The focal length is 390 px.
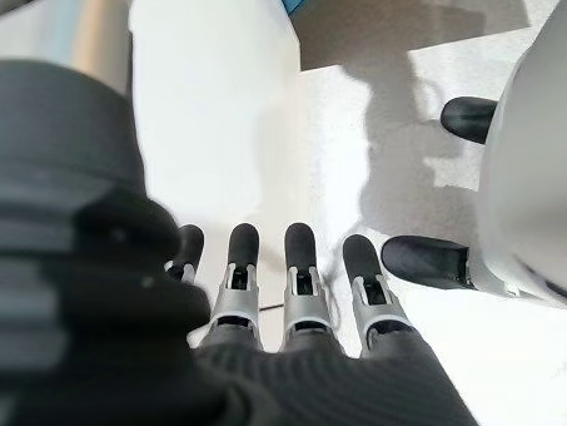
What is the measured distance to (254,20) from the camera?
0.42 meters

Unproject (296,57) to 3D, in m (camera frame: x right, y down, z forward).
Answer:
(0.020, -0.251, 0.608)

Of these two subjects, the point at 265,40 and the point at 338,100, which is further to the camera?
the point at 338,100

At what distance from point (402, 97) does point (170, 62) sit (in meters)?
0.53

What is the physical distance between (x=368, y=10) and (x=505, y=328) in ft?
1.86

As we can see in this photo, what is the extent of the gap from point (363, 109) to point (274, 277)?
16.09 inches

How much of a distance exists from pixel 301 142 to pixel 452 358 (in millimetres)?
370

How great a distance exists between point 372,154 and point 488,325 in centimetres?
29.3

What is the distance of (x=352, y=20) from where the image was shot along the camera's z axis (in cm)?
72.2

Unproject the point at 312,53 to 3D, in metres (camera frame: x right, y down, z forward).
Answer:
(0.055, -0.305, 0.722)

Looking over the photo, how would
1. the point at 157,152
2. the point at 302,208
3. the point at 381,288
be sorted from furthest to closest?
1. the point at 302,208
2. the point at 157,152
3. the point at 381,288

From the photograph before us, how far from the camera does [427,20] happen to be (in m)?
0.70

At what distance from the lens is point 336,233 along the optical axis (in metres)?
0.66

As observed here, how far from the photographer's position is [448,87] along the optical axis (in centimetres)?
67.3

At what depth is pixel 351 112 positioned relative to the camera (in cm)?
69.2

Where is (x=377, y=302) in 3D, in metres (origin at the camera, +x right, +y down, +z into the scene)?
(0.026, 0.024, 0.117)

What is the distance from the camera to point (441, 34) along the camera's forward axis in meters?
0.69

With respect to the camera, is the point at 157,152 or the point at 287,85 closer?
the point at 157,152

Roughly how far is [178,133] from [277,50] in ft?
1.02

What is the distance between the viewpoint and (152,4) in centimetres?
22.5

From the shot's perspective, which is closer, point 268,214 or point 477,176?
point 268,214

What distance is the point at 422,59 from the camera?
0.69 m

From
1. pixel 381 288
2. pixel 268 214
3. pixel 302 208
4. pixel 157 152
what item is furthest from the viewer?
pixel 302 208
